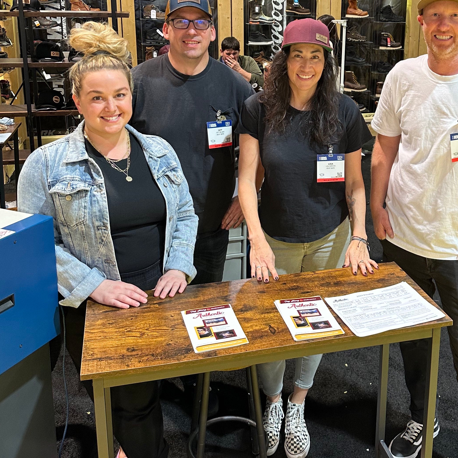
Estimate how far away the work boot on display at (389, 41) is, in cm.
768.0
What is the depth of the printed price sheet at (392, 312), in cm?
177.5
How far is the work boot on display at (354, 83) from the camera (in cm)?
753.1
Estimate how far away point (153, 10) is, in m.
6.76
